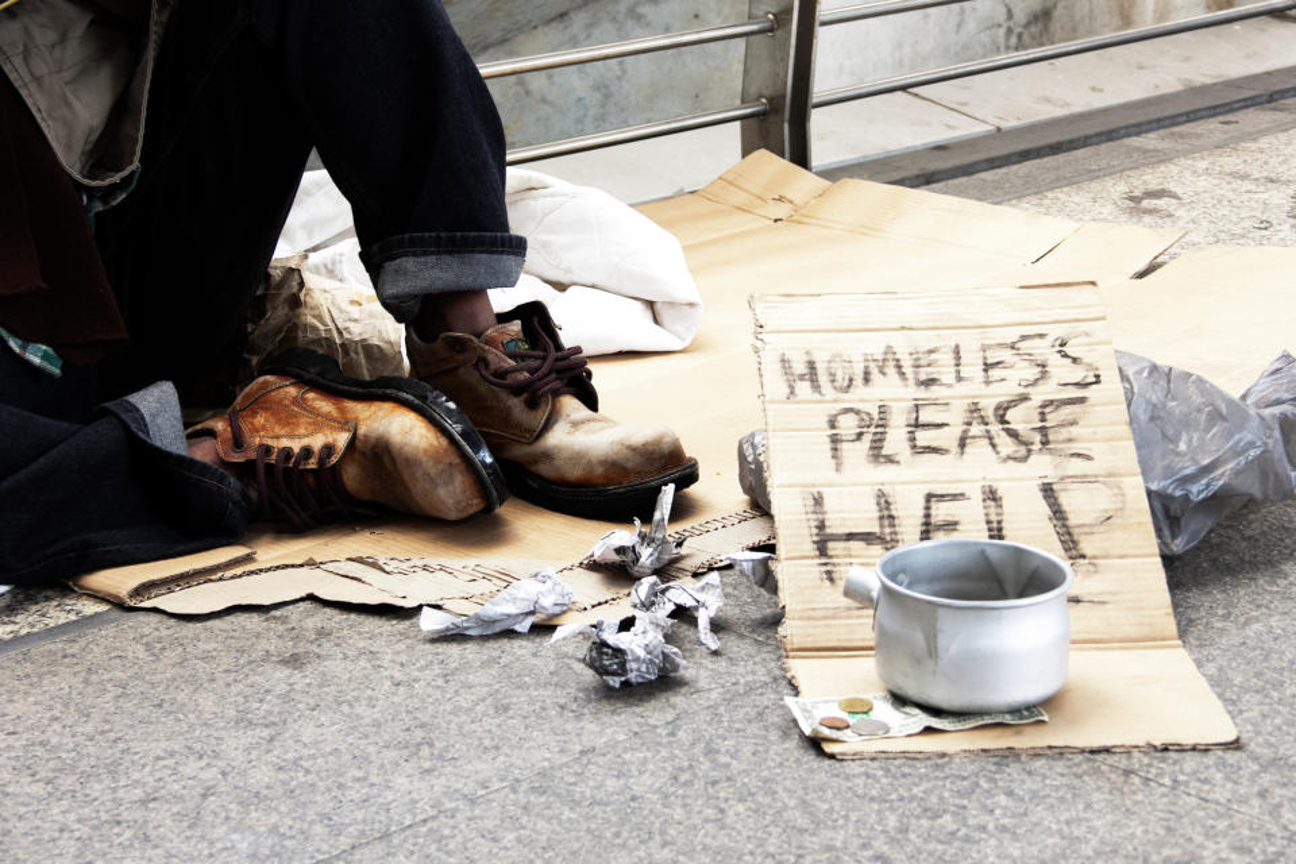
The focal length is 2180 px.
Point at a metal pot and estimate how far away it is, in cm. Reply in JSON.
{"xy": [969, 621], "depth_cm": 136.1}
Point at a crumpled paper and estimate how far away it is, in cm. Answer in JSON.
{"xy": [504, 609], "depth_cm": 157.8}
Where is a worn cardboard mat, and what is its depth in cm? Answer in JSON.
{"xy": [668, 388], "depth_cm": 215.6}
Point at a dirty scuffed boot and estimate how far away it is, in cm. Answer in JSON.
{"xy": [351, 446], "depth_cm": 175.4}
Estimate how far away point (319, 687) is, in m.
1.509
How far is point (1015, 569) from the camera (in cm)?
143.6
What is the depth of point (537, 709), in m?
1.469
